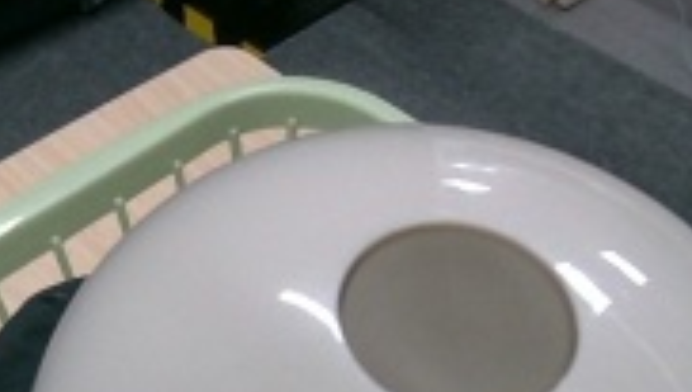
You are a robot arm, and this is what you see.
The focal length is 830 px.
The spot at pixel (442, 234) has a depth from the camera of 76 mm.
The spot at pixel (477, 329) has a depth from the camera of 69 mm.
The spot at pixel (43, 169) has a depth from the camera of 507 mm.
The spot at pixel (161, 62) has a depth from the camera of 1584 mm.
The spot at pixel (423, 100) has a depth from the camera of 1562 mm.
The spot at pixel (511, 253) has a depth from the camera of 75 mm.
